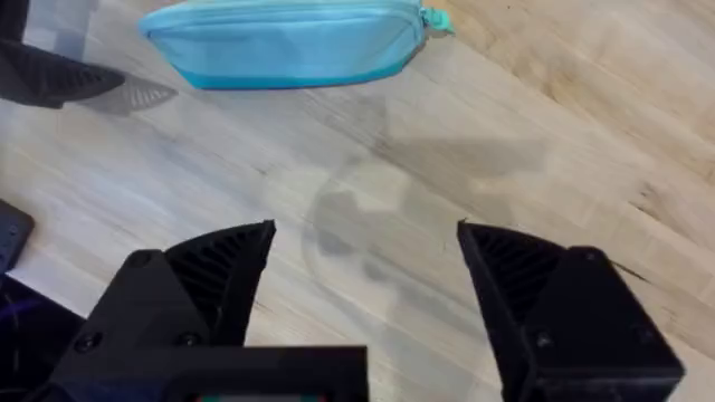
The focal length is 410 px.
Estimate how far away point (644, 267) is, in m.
0.419
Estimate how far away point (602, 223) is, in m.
0.415
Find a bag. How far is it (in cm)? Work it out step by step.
Location: (237, 44)
Opposite edges: (155, 44), (420, 44)
Size in the image = 420 − 155 = 265 px
Real size ≈ 23.0 cm
Distance = focal length × real size / size in the image = 410 × 23.0 / 265 = 35.6 cm
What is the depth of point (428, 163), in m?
0.411
